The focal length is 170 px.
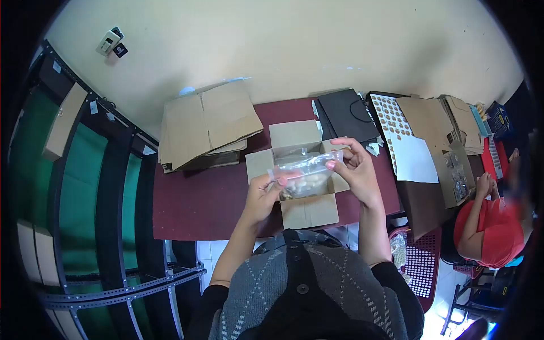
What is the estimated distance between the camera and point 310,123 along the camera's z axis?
0.68m

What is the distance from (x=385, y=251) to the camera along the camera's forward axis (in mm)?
315

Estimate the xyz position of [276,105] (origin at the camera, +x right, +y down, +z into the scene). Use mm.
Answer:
(10, -338, 831)

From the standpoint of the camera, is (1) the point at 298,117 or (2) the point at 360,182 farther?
(1) the point at 298,117

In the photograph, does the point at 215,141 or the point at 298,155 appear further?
the point at 298,155

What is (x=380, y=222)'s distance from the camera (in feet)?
0.98

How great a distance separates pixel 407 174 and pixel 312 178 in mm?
560

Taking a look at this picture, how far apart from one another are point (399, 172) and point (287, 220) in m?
0.54

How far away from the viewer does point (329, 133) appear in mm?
733

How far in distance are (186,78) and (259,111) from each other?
0.57 m

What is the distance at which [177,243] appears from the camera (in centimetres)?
127.2

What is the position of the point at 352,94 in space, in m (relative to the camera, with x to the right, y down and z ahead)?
(0.402, -0.406, 0.766)

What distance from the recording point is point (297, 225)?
56.2 centimetres

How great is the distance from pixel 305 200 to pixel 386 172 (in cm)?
45.0

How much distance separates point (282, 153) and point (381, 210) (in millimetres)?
465

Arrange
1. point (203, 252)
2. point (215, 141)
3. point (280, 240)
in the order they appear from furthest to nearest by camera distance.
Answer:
point (203, 252) > point (215, 141) > point (280, 240)

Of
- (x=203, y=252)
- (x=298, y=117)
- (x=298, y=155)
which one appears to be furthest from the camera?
(x=203, y=252)

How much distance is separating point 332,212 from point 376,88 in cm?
77.2

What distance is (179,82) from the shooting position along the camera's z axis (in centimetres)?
91.6

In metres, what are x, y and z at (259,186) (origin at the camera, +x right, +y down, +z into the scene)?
(-0.029, 0.026, 0.321)

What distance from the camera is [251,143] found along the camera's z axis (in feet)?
2.63

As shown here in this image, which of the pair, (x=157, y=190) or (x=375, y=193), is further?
(x=157, y=190)

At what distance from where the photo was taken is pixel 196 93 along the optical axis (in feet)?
2.26
